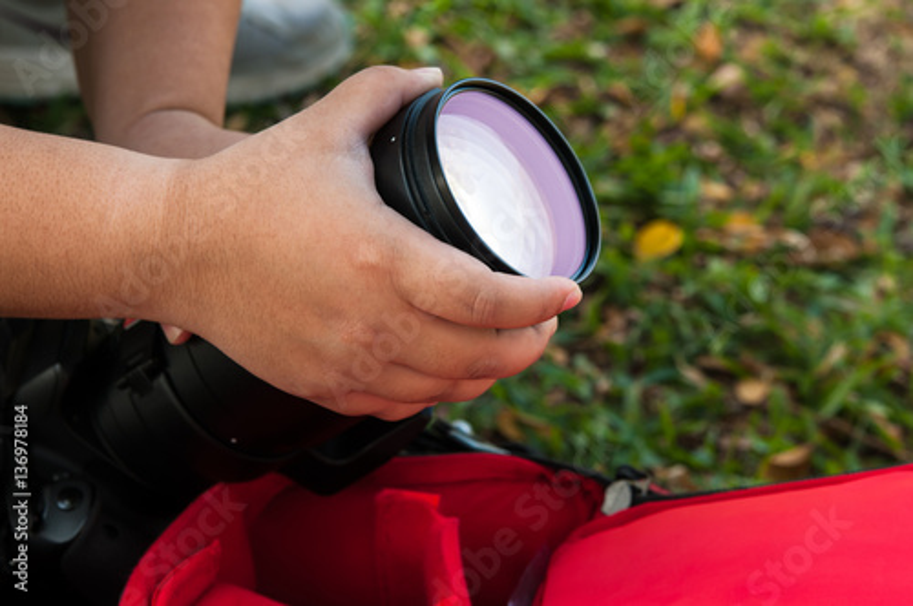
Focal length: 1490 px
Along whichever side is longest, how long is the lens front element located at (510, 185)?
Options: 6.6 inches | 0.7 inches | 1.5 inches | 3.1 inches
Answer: 3.1 inches
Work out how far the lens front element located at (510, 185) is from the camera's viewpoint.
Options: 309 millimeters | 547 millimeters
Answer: 547 millimeters
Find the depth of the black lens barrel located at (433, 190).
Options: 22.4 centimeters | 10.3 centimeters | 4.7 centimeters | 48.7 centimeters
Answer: 48.7 centimeters
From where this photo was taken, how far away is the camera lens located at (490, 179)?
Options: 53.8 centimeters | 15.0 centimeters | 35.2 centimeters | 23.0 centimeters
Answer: 53.8 centimeters
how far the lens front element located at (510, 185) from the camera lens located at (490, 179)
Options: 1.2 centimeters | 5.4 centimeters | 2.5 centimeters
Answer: 1.2 centimeters
